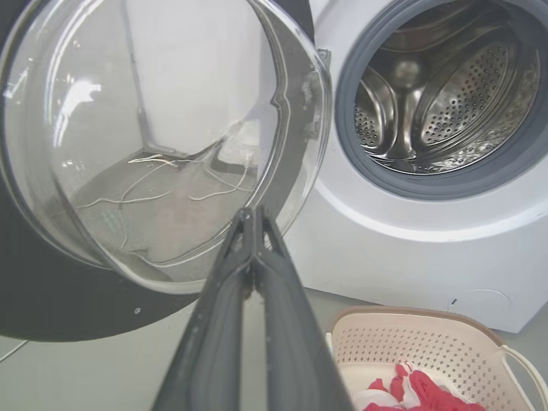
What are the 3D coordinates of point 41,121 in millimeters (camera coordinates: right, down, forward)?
(-154, -56, 173)

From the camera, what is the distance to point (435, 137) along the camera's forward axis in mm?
822

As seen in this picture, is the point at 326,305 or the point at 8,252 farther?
the point at 326,305

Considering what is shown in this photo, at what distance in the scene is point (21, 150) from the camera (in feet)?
0.572

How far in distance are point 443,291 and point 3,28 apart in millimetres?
756

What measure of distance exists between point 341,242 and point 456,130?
500 mm

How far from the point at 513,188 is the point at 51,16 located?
2.100ft

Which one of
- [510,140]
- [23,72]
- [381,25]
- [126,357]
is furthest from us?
[126,357]

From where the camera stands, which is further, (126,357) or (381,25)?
(126,357)

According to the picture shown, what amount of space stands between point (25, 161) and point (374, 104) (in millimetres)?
823

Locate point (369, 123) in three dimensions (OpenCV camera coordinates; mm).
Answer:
(282, -244, 844)

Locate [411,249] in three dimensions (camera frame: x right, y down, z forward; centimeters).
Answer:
(27.2, 8.7, 57.4)

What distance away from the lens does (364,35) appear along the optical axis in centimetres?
41.7

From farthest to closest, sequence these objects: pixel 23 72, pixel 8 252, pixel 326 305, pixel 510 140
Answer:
pixel 326 305 > pixel 510 140 > pixel 8 252 > pixel 23 72

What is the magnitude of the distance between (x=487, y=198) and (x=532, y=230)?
0.094 meters

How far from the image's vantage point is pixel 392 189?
535 millimetres

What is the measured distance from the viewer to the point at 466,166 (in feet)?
1.713

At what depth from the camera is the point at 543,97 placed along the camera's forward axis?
42.8 centimetres

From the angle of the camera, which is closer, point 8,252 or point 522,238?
point 8,252

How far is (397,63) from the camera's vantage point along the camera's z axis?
74.9 centimetres

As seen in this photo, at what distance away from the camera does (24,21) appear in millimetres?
153

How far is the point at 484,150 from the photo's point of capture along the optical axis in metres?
0.505

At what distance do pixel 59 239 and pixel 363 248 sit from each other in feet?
1.742
